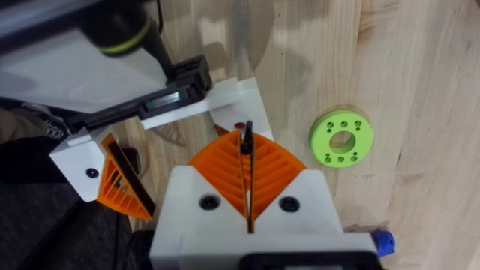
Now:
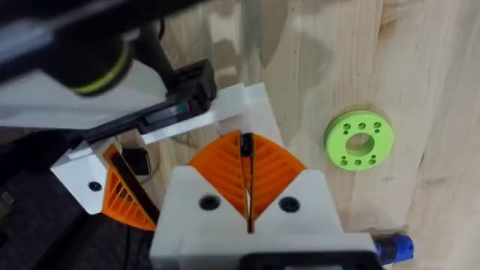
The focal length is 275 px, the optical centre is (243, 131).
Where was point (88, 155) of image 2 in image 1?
[87, 142]
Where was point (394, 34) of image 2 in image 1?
[371, 40]
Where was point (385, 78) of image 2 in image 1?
[364, 80]
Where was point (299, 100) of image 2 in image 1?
[286, 101]
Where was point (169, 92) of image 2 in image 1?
[169, 81]
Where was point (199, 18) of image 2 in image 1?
[192, 21]
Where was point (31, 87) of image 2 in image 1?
[59, 59]
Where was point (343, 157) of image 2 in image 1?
[327, 155]
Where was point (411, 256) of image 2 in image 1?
[392, 251]
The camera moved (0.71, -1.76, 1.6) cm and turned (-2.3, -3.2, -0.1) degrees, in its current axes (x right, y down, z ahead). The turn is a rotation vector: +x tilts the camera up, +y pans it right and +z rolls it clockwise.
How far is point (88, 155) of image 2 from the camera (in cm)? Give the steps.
In image 1: (87, 142)
Lens distortion: small
Corrected for the turn = (87, 142) rotated by (2.3, 3.2, 0.1) degrees = (107, 131)
Shift in y = 131 - 155 = -24 px
Pixels from centre = 131 - 131 = 0 px
Depth = (focal length · move down - pixels from centre · move ahead) / shift = (275 · (-1.76) - 0 · 1.6) / (-24) = (-484 - 0) / (-24) = -484 / (-24) = 20.2 cm
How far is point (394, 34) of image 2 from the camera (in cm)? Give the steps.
In image 1: (371, 40)
Lens distortion: small
Corrected for the turn = (371, 40) rotated by (2.3, 3.2, 0.1) degrees = (392, 25)
Shift in y = 25 - 34 = -9 px, too small to triangulate
Depth by eye ≈ 32.0 cm
